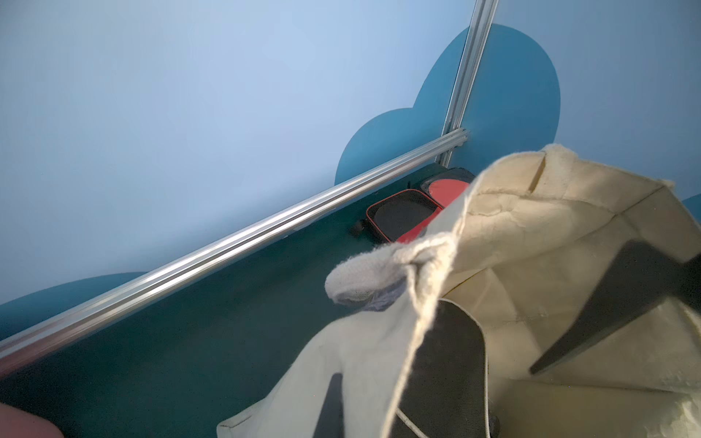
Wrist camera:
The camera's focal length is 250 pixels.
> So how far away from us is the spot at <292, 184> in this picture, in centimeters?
The depth is 51.6 cm.
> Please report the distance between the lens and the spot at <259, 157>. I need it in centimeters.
That's 44.2 cm.
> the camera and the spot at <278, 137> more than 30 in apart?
nope
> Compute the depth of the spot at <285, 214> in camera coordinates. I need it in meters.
Close to 0.503 m.
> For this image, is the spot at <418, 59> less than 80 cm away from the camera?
yep
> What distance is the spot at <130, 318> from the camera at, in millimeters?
It's 404 mm away.
